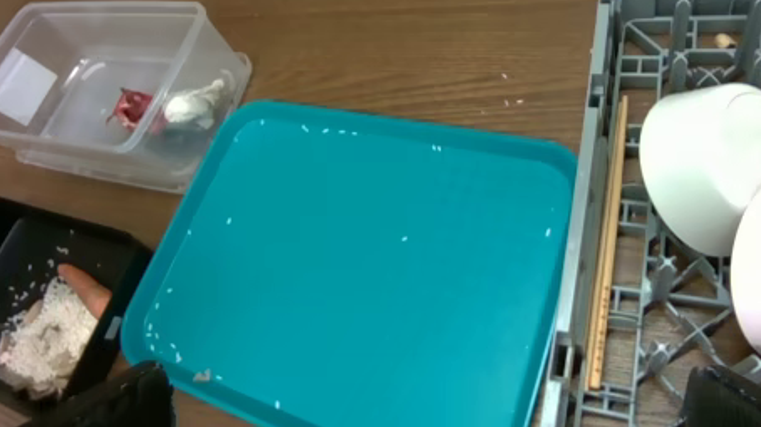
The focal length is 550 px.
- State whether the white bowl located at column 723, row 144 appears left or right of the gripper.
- Right
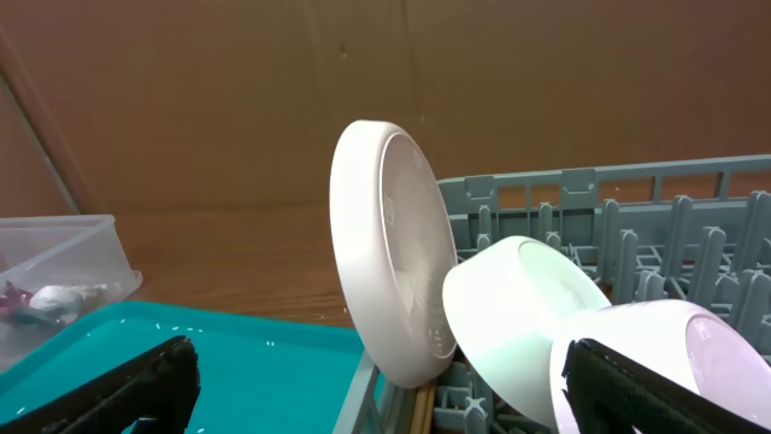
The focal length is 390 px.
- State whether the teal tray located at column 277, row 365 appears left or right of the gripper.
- Left
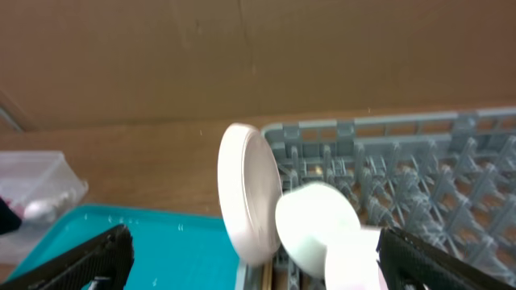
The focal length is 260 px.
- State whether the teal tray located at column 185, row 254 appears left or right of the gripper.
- Left
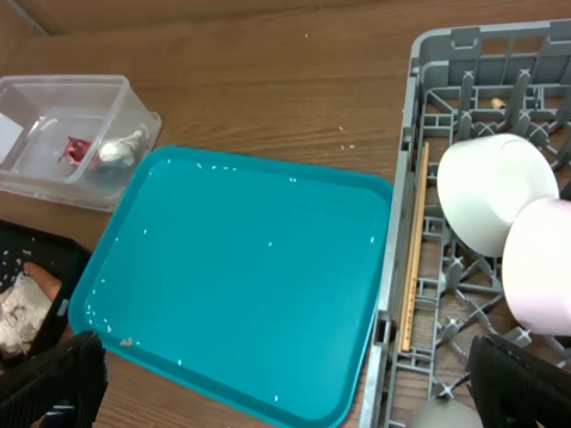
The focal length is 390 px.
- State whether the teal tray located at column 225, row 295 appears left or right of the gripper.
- Left
